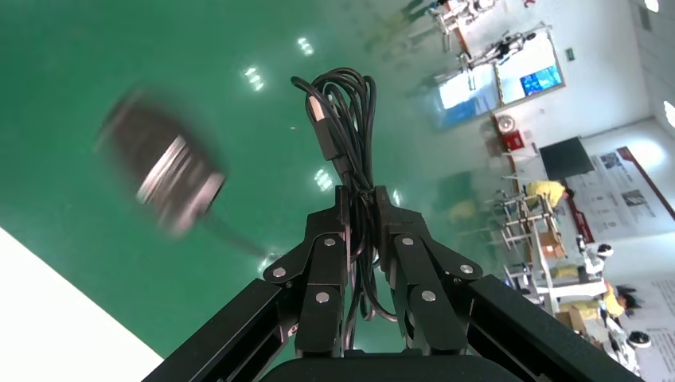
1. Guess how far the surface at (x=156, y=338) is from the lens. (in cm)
47.0 cm
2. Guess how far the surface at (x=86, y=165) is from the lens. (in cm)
45.8 cm
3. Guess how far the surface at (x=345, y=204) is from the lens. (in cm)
13.9 cm
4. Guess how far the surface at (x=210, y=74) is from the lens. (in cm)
69.6 cm
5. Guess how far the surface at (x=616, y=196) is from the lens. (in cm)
466.4 cm
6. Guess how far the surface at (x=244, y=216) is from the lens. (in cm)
66.7 cm
